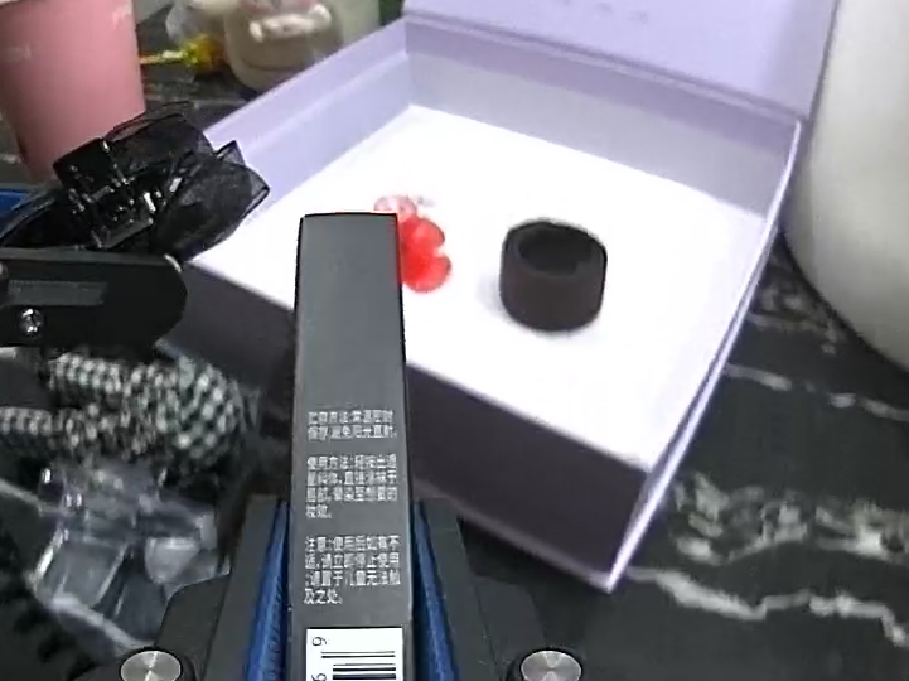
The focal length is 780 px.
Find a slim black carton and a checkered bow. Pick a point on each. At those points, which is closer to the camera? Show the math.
Slim black carton: pixel (352, 338), depth ≈ 12.5 cm
Checkered bow: pixel (126, 405), depth ≈ 26.0 cm
Depths: 12.5 < 26.0
Closer: slim black carton
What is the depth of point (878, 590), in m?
0.20
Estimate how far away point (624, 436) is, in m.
0.26
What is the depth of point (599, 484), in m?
0.19
